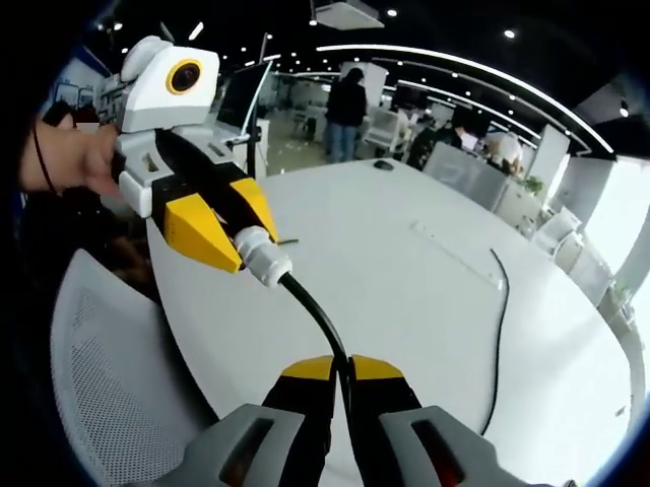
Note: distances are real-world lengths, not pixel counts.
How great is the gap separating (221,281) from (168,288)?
0.349ft

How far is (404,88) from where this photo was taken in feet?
8.758

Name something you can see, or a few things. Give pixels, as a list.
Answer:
- small white cable gland [262, 258]
- mesh chair [113, 375]
- short black cable [321, 318]

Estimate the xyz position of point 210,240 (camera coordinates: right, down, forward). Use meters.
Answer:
(-0.057, -0.005, 0.087)

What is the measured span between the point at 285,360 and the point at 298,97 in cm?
524.3

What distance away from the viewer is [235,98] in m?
0.528

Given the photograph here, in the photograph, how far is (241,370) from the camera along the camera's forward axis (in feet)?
0.741

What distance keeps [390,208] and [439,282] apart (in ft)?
0.963

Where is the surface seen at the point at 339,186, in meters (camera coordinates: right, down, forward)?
(0.015, -0.218, 0.683)

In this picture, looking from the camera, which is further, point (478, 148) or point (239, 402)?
point (478, 148)

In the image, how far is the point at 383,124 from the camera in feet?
8.240

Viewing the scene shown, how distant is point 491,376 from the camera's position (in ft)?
0.816

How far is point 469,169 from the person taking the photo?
898mm

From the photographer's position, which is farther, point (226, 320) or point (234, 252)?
point (226, 320)

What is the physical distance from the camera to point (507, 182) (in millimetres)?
790

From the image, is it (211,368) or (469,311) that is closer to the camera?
(211,368)

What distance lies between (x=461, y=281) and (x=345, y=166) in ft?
2.158

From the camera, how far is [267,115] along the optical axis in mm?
4131
